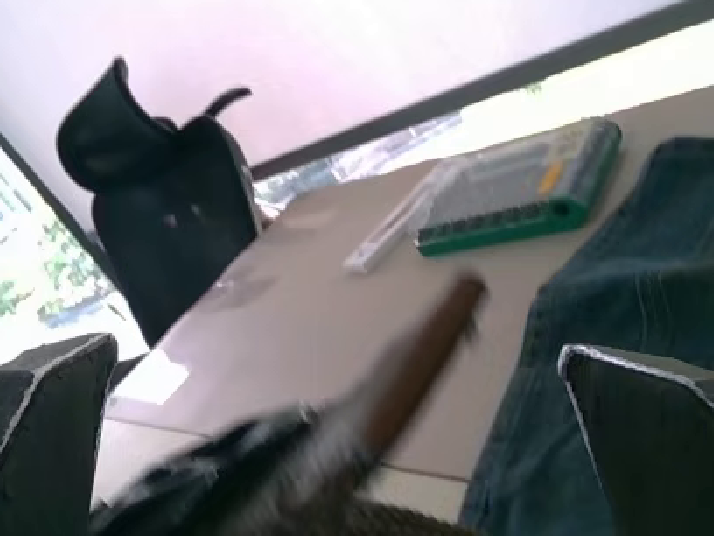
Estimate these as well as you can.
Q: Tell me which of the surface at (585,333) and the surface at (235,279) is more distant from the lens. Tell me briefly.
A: The surface at (235,279) is further away.
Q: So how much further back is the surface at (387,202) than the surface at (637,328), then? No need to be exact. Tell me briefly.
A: Roughly 368 millimetres.
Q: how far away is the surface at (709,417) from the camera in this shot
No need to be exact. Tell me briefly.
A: That's 75 millimetres.
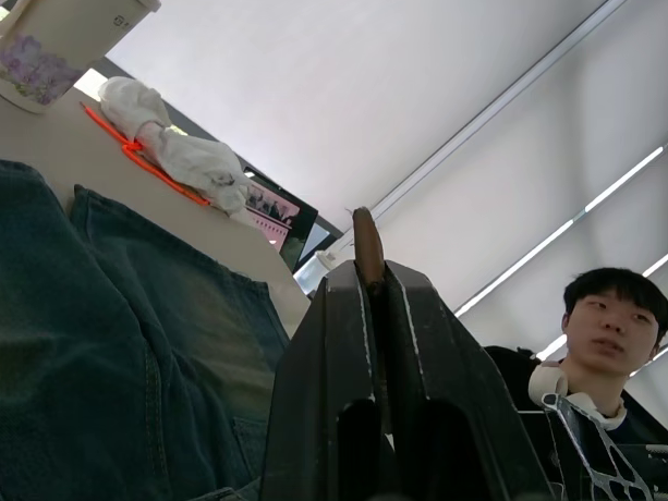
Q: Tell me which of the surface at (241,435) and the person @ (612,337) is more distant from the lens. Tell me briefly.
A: The person @ (612,337) is further away.
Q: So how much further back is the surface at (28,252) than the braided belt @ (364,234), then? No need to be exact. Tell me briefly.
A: Roughly 190 millimetres.
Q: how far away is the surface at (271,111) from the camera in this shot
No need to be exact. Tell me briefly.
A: That's 1007 millimetres.
